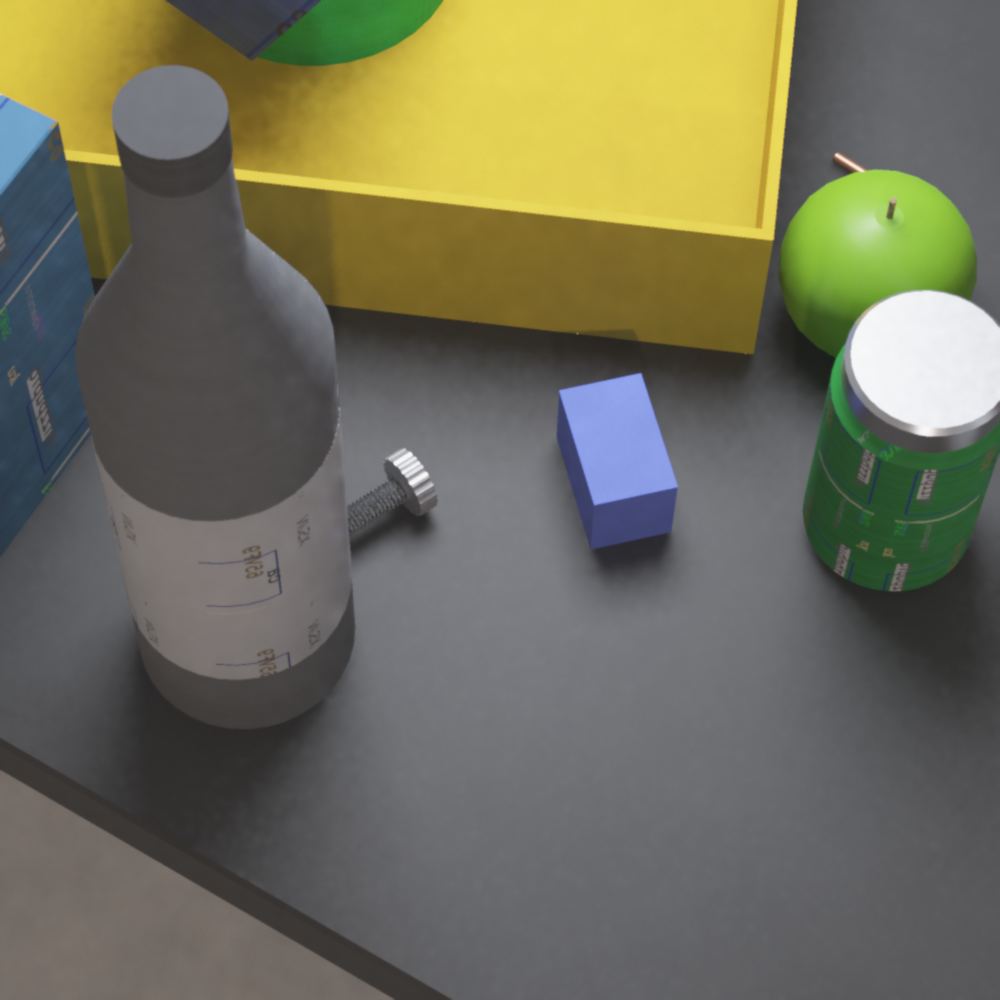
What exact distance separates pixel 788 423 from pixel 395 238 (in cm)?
15.9

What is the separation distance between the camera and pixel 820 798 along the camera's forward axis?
3.137 feet

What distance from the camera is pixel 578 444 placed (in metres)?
0.984

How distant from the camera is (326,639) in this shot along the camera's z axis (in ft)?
3.077

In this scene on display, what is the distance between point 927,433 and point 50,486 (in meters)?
0.319

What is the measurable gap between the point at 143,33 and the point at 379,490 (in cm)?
23.5

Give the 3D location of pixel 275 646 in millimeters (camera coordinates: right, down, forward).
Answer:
(-73, 48, 915)

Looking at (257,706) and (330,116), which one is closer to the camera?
(257,706)

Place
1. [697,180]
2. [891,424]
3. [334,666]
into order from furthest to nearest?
[697,180], [334,666], [891,424]

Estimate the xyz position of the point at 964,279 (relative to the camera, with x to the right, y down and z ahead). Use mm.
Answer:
(166, -79, 1001)

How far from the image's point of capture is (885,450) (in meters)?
0.913

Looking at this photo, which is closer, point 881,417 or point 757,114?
point 881,417

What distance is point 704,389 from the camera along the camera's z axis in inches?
40.73

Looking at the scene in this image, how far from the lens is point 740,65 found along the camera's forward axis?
110.4 centimetres

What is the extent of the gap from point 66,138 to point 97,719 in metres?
0.246

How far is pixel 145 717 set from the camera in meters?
0.967

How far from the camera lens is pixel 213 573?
86.4 centimetres

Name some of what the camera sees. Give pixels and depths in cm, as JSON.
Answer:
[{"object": "block", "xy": [616, 461], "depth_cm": 98.1}, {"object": "bottle", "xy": [216, 427], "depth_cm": 79.6}]
